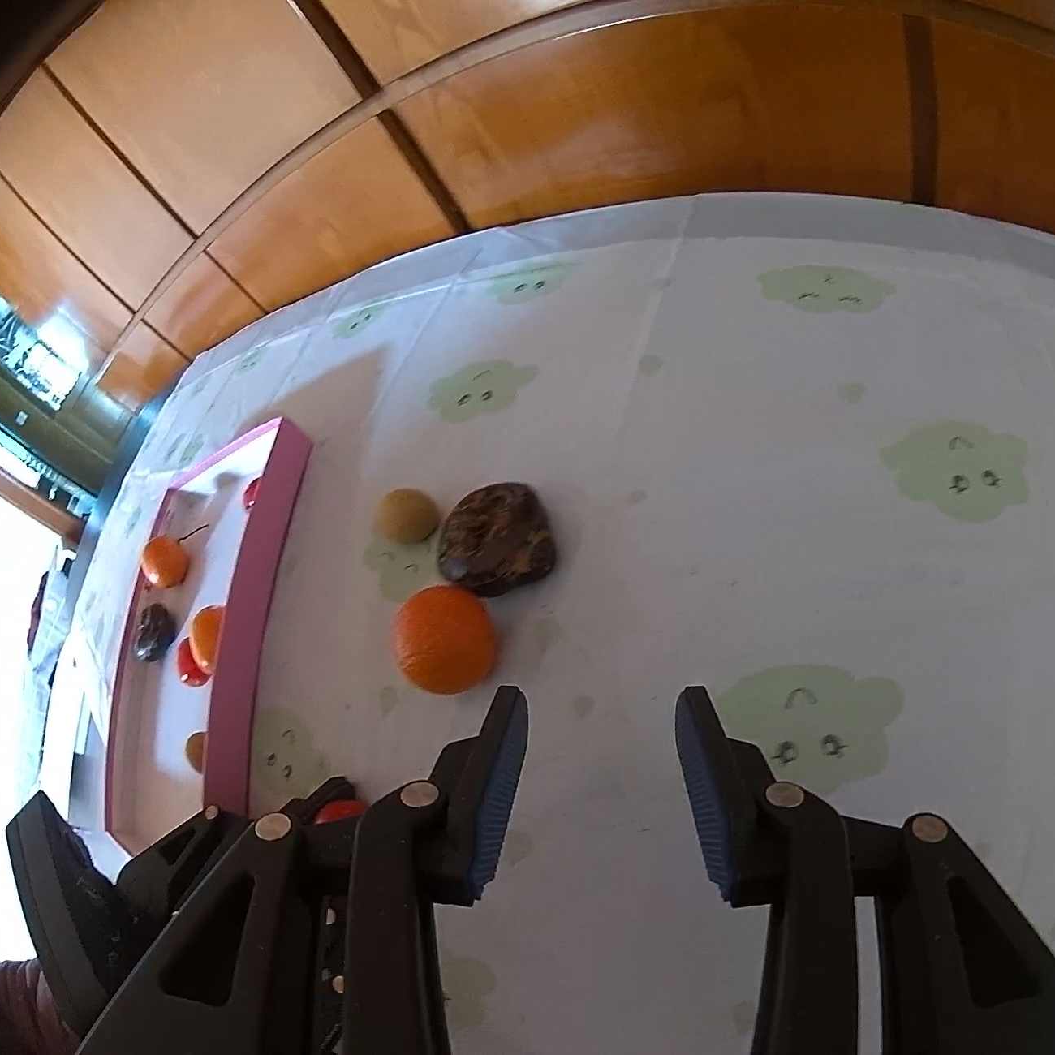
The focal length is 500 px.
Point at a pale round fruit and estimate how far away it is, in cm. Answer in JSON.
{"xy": [406, 514], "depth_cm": 20.9}
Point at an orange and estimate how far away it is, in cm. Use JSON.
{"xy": [446, 650], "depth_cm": 16.2}
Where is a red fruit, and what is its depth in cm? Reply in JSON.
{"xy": [185, 660], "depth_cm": 21.8}
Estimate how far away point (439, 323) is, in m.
0.296
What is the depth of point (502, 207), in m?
0.340
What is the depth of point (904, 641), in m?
0.141
